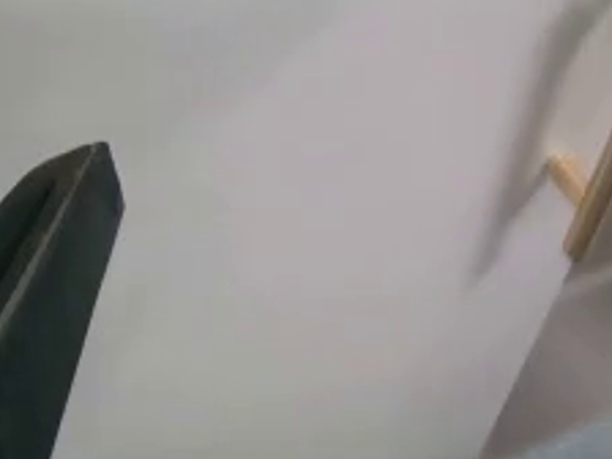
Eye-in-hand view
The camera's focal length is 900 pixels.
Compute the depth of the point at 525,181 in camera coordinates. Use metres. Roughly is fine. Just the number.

0.35

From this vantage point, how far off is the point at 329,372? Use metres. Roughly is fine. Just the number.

0.42

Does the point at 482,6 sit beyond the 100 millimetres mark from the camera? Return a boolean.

True

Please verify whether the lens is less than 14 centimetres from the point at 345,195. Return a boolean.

False

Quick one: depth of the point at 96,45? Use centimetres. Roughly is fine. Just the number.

21

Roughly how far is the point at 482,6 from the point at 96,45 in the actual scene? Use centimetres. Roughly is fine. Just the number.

11

